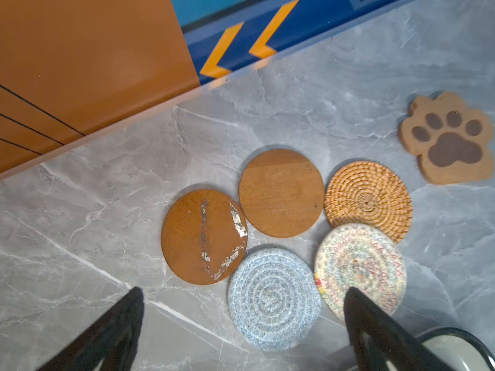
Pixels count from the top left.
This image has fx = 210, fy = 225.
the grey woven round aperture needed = 10.6 cm.
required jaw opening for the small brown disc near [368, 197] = 10.6 cm.
